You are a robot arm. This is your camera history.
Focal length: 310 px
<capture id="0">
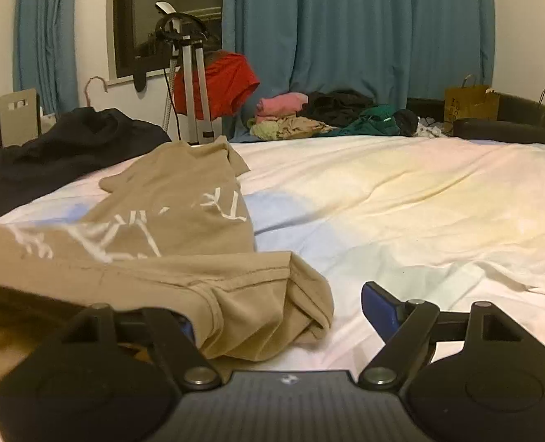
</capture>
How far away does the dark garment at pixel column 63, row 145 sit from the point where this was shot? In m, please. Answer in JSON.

{"result_m": 0.47}

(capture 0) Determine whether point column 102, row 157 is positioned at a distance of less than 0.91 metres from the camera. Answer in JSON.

{"result": true}

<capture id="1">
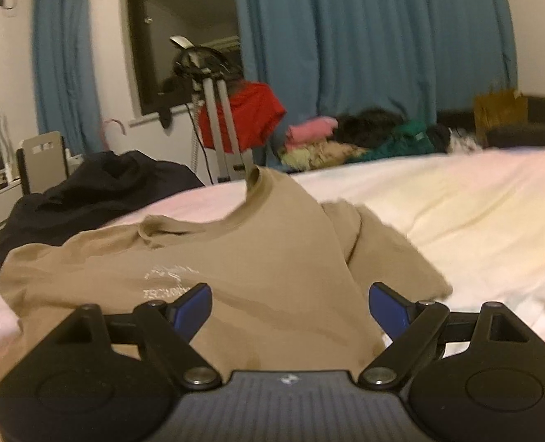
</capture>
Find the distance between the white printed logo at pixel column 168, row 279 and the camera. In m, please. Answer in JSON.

{"result_m": 0.29}

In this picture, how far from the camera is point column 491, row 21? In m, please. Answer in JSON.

{"result_m": 1.18}

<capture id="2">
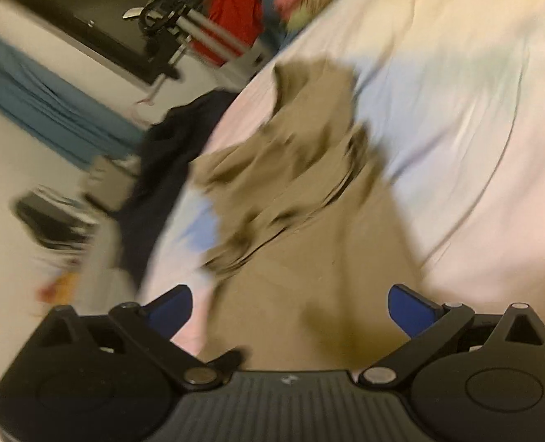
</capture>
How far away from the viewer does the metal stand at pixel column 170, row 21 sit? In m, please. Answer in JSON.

{"result_m": 0.89}

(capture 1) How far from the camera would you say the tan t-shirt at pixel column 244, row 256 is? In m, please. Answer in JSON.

{"result_m": 0.31}

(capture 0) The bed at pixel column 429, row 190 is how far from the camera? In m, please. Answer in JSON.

{"result_m": 0.42}

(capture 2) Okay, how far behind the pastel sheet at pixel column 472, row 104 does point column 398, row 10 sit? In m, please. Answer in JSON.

{"result_m": 0.12}

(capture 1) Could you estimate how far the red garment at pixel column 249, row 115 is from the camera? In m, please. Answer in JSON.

{"result_m": 1.19}

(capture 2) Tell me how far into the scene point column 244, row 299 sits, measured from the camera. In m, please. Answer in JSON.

{"result_m": 0.28}

